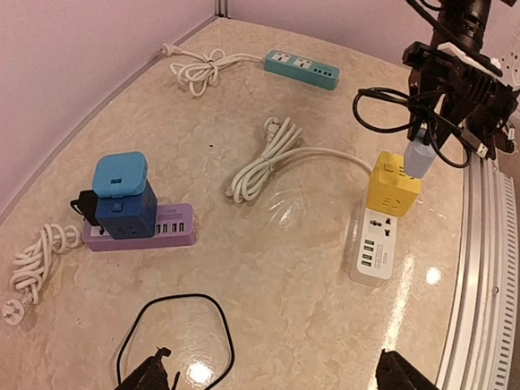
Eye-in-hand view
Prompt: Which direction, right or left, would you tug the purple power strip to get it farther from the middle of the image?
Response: left

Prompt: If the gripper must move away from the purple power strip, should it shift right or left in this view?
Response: right

